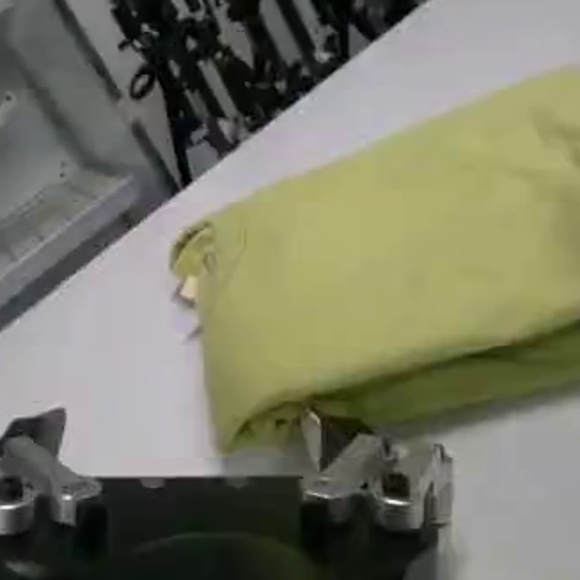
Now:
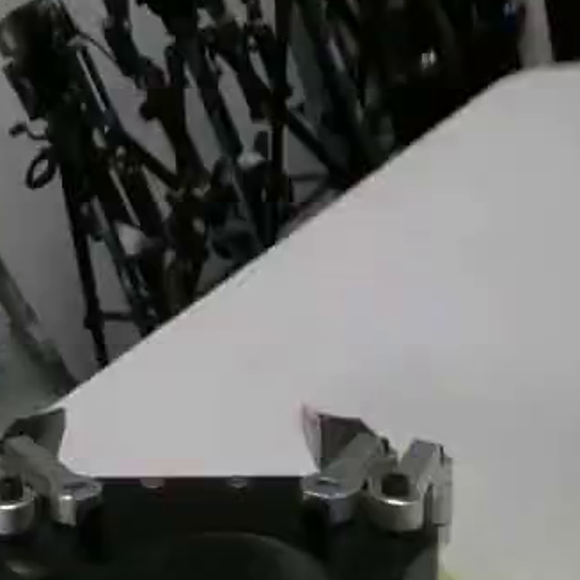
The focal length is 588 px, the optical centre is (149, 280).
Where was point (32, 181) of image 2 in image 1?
[134, 94]
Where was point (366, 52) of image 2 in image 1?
out of view
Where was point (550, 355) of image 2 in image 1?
[552, 25]
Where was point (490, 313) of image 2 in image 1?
[517, 24]
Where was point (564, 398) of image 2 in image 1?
[558, 37]
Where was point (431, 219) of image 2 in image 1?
[479, 1]
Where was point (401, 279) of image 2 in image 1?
[457, 32]
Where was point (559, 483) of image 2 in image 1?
[550, 64]
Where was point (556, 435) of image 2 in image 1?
[551, 51]
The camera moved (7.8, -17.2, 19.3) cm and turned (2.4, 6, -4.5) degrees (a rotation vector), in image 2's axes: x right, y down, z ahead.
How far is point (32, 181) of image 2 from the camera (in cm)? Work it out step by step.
Same point in image 1: (134, 94)
Lens distortion: small
With the camera's turn undone = (134, 94) rotated by (-2.4, -6, 4.5) degrees = (86, 117)
Disparity in y = 117 - 181 = -64 px
Pixels from centre = 117 - 280 = -163 px
Depth = (focal length · move down - pixels from centre · move ahead) / disparity = (588 · (-17.2) - (-163) · 19.3) / (-64) = (-10113.6 - (-3145.9)) / (-64) = -6967.7 / (-64) = 108.9 cm
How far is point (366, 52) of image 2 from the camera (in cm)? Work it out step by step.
Same point in image 1: out of view, so can't triangulate
Depth ≈ 110.6 cm
